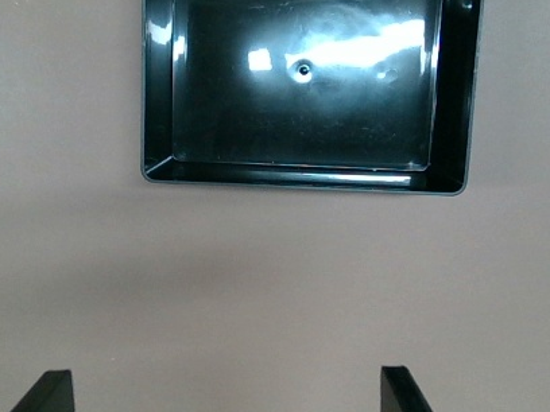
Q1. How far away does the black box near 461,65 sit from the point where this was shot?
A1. 21.3 in

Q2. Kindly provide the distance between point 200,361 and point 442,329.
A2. 12.0 in

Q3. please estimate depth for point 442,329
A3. 25.4 in

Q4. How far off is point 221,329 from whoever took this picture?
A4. 25.8 in

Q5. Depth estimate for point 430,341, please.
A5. 25.6 in

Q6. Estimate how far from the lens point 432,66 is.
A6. 23.1 in

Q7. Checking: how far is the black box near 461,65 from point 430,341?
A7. 13.0 in

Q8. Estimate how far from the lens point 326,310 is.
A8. 25.4 in

